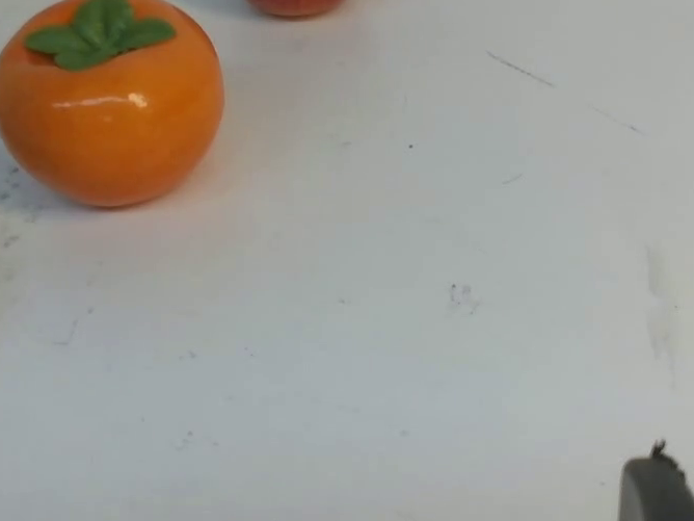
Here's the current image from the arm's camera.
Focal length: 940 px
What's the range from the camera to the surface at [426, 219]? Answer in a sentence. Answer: The distance from the camera to the surface at [426, 219] comes out to 0.351 metres.
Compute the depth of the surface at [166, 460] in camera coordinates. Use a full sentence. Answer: The surface at [166, 460] has a depth from the camera of 0.273 metres.
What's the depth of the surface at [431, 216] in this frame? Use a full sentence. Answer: Looking through the camera, the surface at [431, 216] is about 0.352 metres away.
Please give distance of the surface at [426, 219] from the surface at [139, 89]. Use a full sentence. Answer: The direct distance between the surface at [426, 219] and the surface at [139, 89] works out to 0.112 metres.
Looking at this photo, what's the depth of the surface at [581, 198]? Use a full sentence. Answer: The surface at [581, 198] has a depth from the camera of 0.354 metres.
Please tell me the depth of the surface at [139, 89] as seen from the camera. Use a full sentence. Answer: The distance between the lens and the surface at [139, 89] is 0.334 metres.
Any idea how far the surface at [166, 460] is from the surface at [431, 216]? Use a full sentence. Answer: The distance separating the surface at [166, 460] and the surface at [431, 216] is roughly 0.137 metres.
